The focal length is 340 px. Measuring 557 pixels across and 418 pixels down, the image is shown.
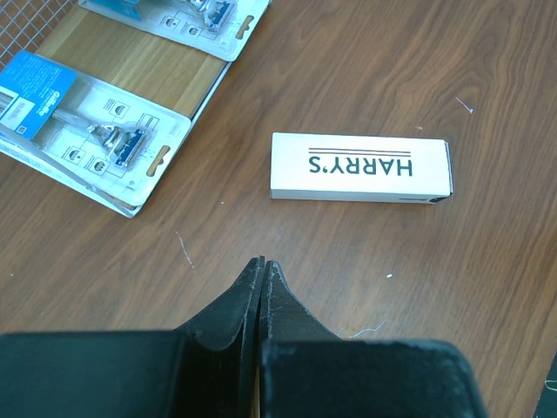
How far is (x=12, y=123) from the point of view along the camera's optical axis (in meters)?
0.32

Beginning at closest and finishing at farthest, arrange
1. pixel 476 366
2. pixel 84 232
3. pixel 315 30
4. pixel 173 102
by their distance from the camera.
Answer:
1. pixel 476 366
2. pixel 84 232
3. pixel 173 102
4. pixel 315 30

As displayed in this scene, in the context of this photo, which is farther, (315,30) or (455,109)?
(315,30)

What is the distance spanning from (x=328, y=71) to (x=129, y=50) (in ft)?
0.73

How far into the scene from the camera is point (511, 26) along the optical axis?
1.334 feet

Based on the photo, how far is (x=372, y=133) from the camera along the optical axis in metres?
0.36

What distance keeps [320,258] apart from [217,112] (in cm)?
18.9

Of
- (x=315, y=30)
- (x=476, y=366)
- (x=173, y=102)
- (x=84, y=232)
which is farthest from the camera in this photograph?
(x=315, y=30)

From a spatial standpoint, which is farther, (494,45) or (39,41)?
(494,45)

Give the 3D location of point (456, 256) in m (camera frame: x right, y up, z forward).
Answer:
(0.167, -0.043, 0.327)

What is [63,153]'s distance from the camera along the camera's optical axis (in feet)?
1.08

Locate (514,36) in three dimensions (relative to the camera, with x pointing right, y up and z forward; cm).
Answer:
(27.7, 21.1, 40.3)

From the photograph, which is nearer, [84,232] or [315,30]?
[84,232]

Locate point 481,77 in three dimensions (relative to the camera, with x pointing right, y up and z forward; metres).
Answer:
(0.227, 0.153, 0.385)

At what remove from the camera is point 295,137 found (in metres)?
0.32

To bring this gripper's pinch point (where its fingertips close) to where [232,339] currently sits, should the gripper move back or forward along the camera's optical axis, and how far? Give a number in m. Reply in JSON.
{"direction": "back", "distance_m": 0.081}

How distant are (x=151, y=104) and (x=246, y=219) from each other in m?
0.15

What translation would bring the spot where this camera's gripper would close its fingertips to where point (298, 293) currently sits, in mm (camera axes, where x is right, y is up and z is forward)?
(21, -51, 165)

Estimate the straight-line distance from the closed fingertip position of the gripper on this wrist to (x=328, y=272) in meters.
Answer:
0.18

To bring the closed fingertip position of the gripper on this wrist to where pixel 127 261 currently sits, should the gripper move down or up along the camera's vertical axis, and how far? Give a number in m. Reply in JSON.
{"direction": "down", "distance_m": 0.023}

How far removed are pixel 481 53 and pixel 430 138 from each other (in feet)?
0.44

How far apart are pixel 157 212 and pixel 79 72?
175 millimetres

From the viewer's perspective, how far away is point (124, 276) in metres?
0.31

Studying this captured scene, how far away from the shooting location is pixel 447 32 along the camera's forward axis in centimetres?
40.2

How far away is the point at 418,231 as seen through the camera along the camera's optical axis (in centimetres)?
33.3

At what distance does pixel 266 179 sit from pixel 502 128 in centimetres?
26.5

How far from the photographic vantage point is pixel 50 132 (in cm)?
33.2
